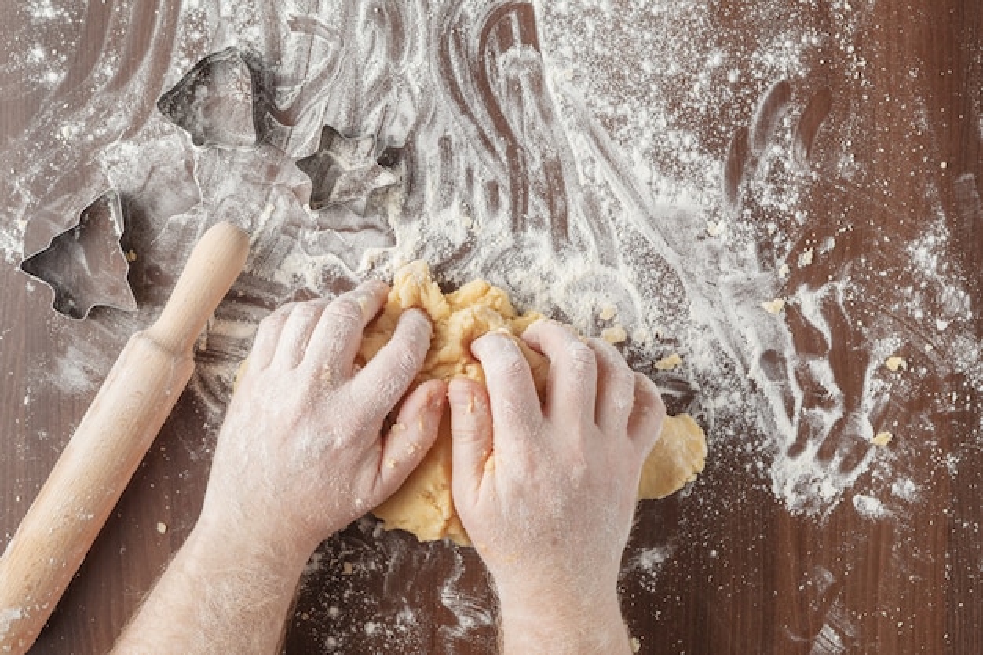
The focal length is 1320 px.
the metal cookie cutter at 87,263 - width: 49 mm
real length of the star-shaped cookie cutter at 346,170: 57 mm
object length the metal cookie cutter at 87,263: 75 mm
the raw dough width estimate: 136 mm
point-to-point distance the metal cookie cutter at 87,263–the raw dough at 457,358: 222 mm
